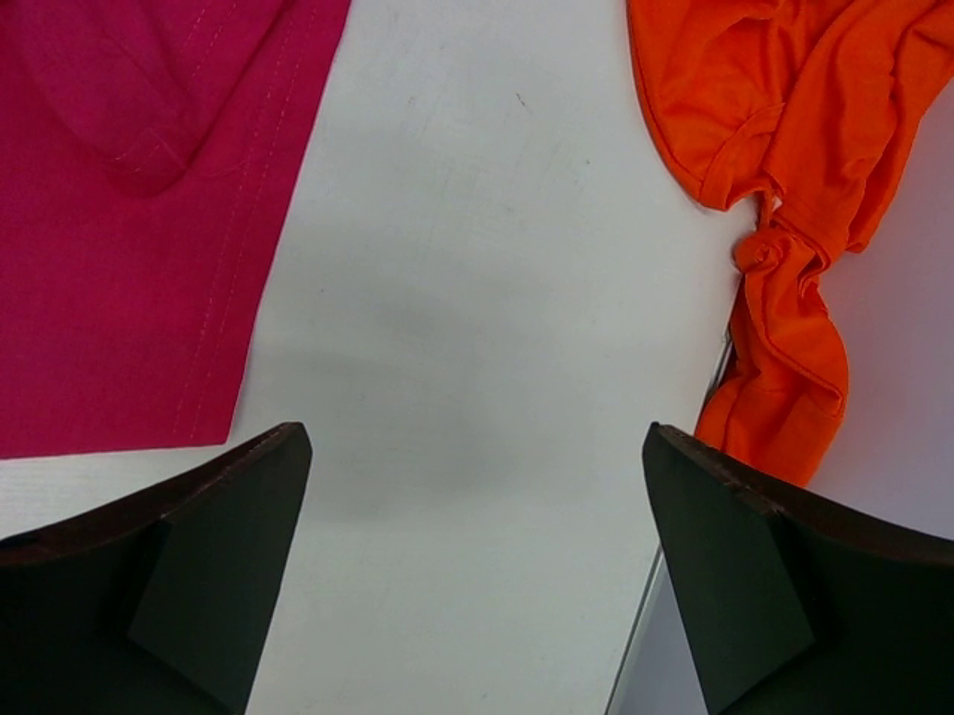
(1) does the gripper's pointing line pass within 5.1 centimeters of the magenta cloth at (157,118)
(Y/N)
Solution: N
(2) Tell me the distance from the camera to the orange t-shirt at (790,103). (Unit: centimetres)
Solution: 33.0 centimeters
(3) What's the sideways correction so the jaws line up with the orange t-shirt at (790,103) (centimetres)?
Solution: right by 18.0 centimeters
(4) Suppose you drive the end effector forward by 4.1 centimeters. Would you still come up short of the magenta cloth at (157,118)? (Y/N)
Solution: Y
